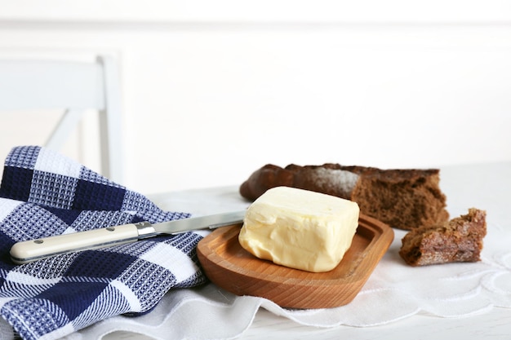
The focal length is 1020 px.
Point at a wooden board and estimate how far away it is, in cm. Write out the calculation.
Pixel: (291, 280)
Endpoints: (205, 271), (376, 263)
Size in pixels = √((376 - 205)² + (271 - 263)²) = 171 px
Actual size ≈ 13.7 cm
Distance = focal length · actual size / size in pixels = 1020 · 13.7 / 171 = 81.7 cm
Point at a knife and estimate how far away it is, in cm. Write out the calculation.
Pixel: (116, 236)
Endpoints: (11, 253), (243, 215)
Size in pixels = √((243 - 11)² + (253 - 215)²) = 235 px
Actual size ≈ 19.3 cm
Distance = focal length · actual size / size in pixels = 1020 · 19.3 / 235 = 83.8 cm
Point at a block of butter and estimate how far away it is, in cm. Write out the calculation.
Pixel: (299, 228)
Endpoints: (242, 227), (356, 230)
Size in pixels = √((356 - 242)² + (230 - 227)²) = 114 px
Actual size ≈ 9.2 cm
Distance = focal length · actual size / size in pixels = 1020 · 9.2 / 114 = 82.3 cm
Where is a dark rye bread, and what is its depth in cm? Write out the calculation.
Pixel: (362, 189)
Endpoints: (251, 174), (444, 202)
Size in pixels = √((444 - 251)² + (202 - 174)²) = 195 px
Actual size ≈ 19.3 cm
Distance = focal length · actual size / size in pixels = 1020 · 19.3 / 195 = 101.0 cm
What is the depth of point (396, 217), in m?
1.01
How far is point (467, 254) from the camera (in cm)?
89.6
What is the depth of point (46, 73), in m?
1.20
